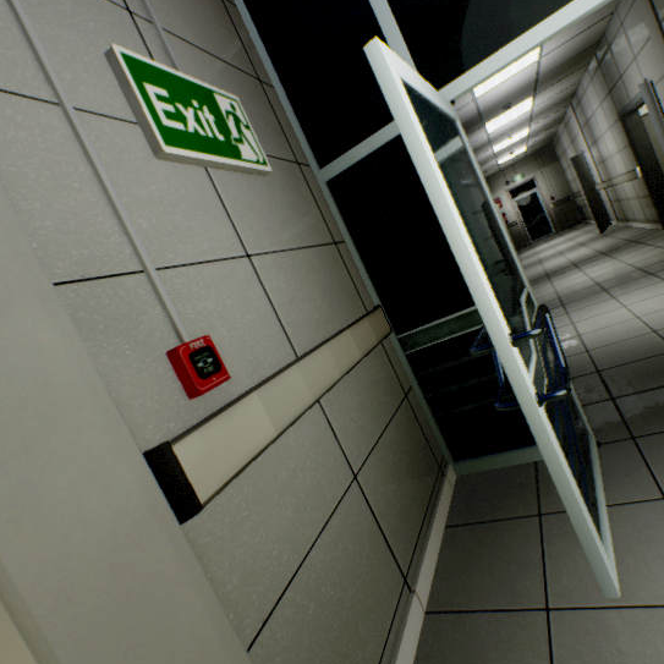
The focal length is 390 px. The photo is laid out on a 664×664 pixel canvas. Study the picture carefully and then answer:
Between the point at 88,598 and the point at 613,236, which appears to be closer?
the point at 88,598

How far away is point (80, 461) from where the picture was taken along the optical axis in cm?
79

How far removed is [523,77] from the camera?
6.12m

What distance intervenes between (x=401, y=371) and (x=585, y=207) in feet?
47.5

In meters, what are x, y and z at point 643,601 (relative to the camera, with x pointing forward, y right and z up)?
(1.25, 1.03, -0.89)

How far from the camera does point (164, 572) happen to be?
85 cm

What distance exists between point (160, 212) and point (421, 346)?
1.60 meters

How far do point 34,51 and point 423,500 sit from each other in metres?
2.24

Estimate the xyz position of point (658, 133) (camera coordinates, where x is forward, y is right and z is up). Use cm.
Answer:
(412, 361, 219)

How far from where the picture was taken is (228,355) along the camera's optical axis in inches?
49.5

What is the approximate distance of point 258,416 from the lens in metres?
1.20

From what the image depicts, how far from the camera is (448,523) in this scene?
2.06m

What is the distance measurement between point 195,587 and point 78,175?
41.3 inches

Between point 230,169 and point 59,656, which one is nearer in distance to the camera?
point 59,656

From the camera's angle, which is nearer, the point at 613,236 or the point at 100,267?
the point at 100,267

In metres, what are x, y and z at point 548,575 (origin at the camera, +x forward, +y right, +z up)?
(1.50, 0.85, -0.95)

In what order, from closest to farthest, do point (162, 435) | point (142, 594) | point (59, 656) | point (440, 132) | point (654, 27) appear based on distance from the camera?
point (59, 656), point (142, 594), point (162, 435), point (440, 132), point (654, 27)

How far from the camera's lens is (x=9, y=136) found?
3.09 ft

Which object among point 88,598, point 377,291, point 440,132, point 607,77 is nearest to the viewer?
point 88,598

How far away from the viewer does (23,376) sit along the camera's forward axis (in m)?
0.77

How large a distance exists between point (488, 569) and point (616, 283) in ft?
15.3

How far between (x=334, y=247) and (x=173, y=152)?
1.04 m

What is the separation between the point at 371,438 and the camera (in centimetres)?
180
